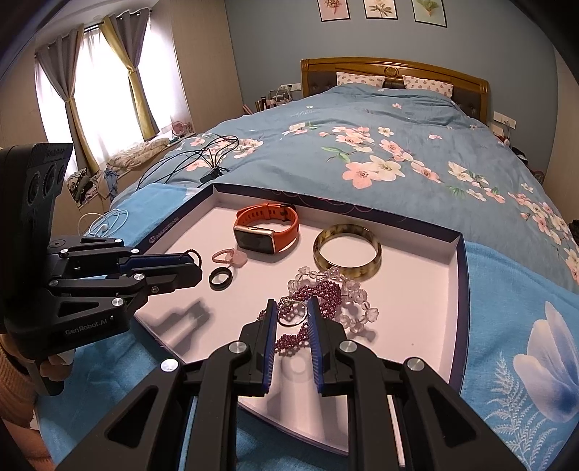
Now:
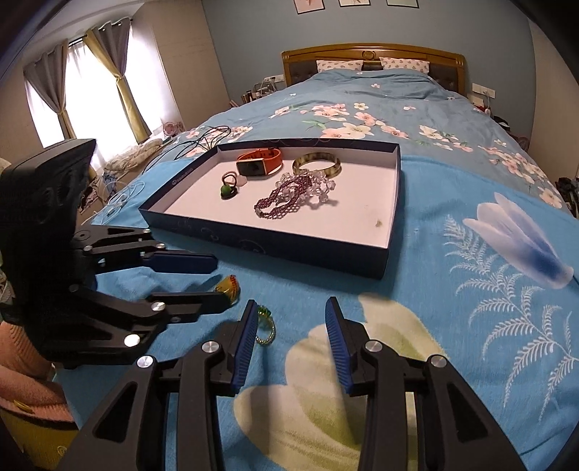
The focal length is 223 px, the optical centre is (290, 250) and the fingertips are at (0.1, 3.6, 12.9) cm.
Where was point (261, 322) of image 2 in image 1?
out of view
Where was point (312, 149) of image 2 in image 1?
[342, 219]
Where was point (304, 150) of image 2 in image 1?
[331, 218]
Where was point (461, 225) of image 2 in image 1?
[511, 372]
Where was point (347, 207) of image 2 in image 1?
[388, 345]
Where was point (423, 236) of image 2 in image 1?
[470, 393]
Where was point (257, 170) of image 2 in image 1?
[263, 243]
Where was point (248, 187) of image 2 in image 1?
[248, 272]
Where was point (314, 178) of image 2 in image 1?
[345, 288]
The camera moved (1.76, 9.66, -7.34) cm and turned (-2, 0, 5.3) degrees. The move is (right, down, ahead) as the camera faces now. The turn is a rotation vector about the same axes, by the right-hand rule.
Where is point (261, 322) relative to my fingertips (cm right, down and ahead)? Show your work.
Match in image 1: out of view, so can't triangulate
Estimated depth: about 14.4 cm
Right of the camera: about -1.9 cm
Down from the camera: about 4.8 cm
Offset = (right, down, depth) - fingertips = (-1.9, 4.8, 14.4) - (0.1, 3.6, 12.9) = (-2.0, 1.2, 1.5) cm
Between the fingers? maybe
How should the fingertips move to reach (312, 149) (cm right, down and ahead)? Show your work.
Match in image 1: (342, 219)
Lens distortion: too large to triangulate
Estimated depth: about 28.8 cm
Right of the camera: about 3.1 cm
Down from the camera: about -14.1 cm
Offset = (right, down, depth) - fingertips = (3.1, -14.1, 28.8) - (0.1, 3.6, 12.9) = (3.0, -17.7, 15.9) cm
Between the fingers? no
